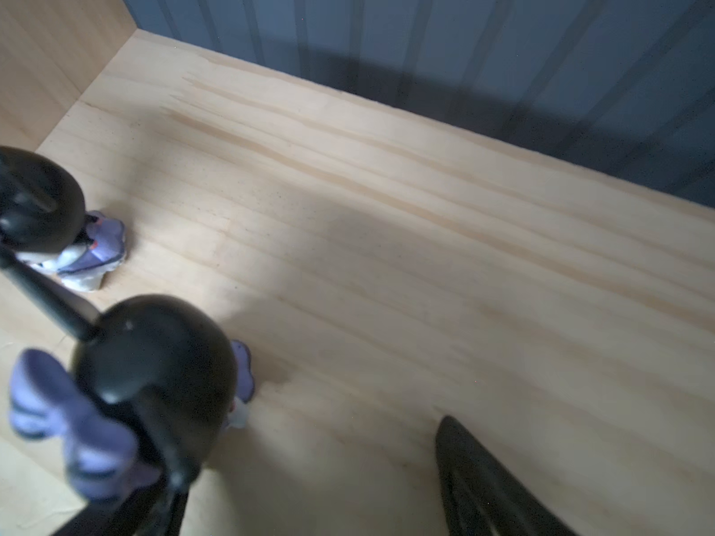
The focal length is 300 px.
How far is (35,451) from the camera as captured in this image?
9.0 centimetres

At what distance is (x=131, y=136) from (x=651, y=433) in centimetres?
22.7

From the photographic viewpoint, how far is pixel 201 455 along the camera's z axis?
0.195 feet

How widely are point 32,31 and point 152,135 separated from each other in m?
0.059

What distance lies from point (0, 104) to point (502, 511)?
0.711 ft

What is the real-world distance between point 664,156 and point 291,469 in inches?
16.00

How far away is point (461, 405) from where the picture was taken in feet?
0.352

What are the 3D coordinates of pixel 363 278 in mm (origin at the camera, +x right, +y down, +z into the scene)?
(1, 3, 118)

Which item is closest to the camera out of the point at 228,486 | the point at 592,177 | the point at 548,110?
the point at 228,486

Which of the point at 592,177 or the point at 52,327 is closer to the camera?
the point at 52,327

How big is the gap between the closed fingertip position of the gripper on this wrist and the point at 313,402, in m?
0.010

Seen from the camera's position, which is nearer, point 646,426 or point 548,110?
point 646,426

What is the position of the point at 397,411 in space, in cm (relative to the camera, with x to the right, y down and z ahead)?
(1.2, 4.5, 10.5)

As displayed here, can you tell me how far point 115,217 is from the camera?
11.7 cm

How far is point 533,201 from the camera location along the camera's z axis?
134 millimetres

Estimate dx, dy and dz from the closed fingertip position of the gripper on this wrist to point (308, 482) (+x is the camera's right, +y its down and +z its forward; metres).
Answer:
(-0.001, 0.016, 0.002)

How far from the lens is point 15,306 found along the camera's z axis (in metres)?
0.103

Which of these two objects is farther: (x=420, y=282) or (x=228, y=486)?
(x=420, y=282)

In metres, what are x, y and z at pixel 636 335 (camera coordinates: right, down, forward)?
(0.095, 0.021, 0.120)

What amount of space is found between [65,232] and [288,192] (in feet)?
0.260

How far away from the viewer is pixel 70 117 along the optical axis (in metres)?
0.131

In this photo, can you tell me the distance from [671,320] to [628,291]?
0.015 metres

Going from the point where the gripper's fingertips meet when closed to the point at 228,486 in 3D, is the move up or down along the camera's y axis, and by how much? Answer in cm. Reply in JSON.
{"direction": "down", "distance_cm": 1.7}

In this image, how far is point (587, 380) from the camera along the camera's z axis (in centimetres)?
11.4

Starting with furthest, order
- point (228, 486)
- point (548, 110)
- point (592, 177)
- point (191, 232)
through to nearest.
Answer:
point (548, 110) → point (592, 177) → point (191, 232) → point (228, 486)

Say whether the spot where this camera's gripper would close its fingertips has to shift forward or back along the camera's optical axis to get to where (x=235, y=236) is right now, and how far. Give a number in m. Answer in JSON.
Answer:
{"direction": "forward", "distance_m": 0.024}

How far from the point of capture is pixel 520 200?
0.133 meters
